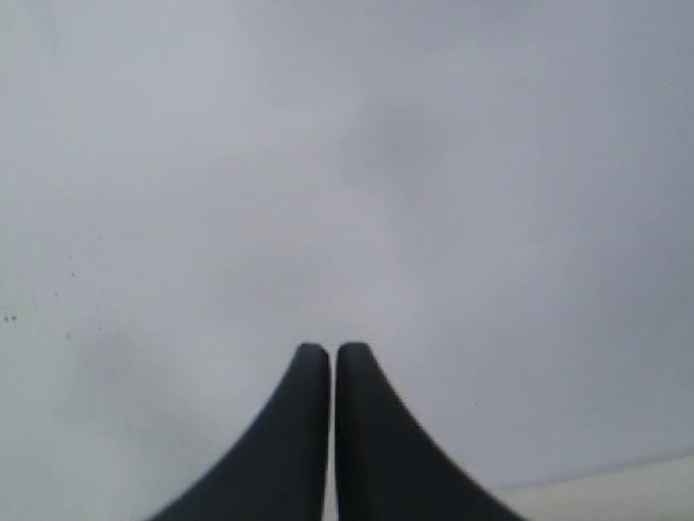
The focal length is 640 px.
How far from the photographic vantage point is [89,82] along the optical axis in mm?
631

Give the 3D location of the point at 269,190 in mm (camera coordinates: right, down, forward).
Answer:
(-79, -71, 643)

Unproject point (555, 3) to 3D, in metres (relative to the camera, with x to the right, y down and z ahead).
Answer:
(0.186, -0.230, 0.561)

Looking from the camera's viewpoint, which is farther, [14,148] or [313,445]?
[14,148]

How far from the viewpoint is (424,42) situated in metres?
0.584

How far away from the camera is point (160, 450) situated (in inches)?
29.66

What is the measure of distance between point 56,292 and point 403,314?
0.382m

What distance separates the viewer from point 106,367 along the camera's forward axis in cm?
72.6

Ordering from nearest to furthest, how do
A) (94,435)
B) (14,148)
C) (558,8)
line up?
(558,8), (14,148), (94,435)

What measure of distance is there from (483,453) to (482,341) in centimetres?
12.6

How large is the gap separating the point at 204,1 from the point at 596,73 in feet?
1.217

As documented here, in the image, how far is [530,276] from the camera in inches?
24.94

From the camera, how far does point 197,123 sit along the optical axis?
63.1 cm

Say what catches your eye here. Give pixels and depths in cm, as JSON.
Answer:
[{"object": "beige strip", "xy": [666, 502], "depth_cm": 60.3}]

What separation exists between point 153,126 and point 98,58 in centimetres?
8.3

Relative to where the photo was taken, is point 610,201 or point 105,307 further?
point 105,307

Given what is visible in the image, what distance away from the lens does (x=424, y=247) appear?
2.099 ft

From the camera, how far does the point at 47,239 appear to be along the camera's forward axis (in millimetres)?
688
